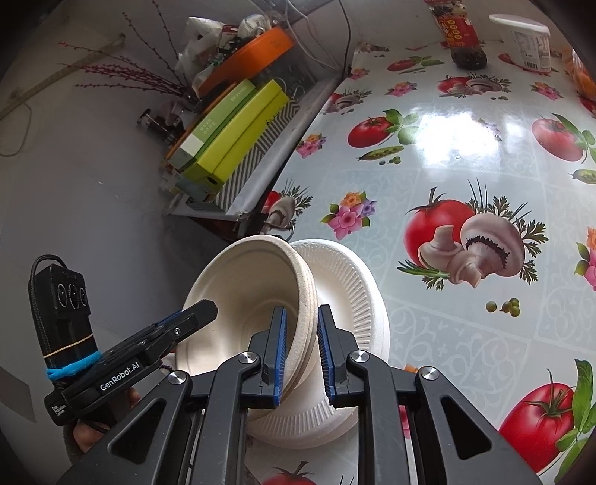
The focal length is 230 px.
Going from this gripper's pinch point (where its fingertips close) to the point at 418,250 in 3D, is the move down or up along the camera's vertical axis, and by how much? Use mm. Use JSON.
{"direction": "up", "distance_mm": 39}

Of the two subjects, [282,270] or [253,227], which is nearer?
[282,270]

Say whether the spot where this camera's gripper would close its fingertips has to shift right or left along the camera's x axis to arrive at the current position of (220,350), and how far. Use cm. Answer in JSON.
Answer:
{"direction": "left", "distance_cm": 6.7}

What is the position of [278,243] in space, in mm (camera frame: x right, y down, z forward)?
(-12, -7, 147)

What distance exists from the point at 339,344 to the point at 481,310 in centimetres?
10.4

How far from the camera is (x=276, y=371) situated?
74 millimetres

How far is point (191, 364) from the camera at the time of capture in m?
0.152

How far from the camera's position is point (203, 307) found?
167 mm

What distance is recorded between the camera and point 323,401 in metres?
0.123

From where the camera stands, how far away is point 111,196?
2.350 feet

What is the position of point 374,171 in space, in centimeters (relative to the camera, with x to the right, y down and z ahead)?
(8.3, -8.8, 22.6)

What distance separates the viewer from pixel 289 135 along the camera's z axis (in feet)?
1.415

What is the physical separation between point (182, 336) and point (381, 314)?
0.139 meters

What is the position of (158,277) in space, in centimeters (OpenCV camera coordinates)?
(-65.1, 11.3, 93.2)

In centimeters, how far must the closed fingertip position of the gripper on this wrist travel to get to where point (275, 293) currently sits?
5.2

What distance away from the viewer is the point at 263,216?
12.74 inches

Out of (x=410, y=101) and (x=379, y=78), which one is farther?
(x=379, y=78)

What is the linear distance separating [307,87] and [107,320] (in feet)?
4.028

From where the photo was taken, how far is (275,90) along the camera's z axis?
0.432 metres

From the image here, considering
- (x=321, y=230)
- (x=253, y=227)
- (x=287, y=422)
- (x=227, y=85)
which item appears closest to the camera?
(x=287, y=422)

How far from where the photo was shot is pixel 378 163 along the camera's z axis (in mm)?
229

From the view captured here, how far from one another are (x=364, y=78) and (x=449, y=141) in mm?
309

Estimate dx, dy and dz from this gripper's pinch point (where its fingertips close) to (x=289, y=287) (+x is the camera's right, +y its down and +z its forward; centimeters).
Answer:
(-0.7, -1.2, 3.6)

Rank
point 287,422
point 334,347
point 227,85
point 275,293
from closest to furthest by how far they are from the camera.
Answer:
point 334,347 < point 287,422 < point 275,293 < point 227,85

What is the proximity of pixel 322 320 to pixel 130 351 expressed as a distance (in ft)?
0.378

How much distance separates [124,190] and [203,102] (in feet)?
2.038

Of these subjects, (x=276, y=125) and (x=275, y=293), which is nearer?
(x=275, y=293)
